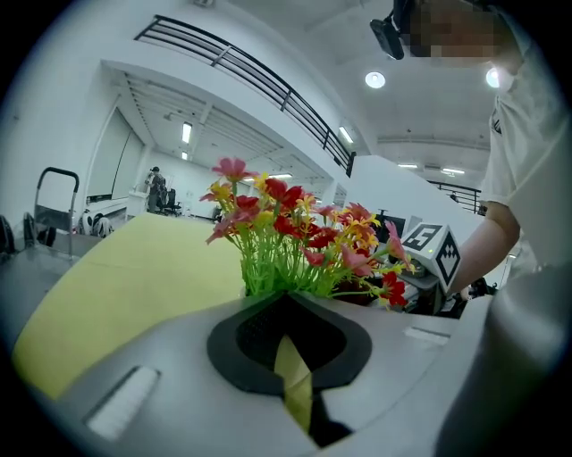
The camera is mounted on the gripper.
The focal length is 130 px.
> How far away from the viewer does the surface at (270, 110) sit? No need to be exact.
1.9 m
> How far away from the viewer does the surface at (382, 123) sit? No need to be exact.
4.0 m
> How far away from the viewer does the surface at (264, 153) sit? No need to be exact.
3.6 m
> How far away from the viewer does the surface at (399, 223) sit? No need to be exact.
2.7 m
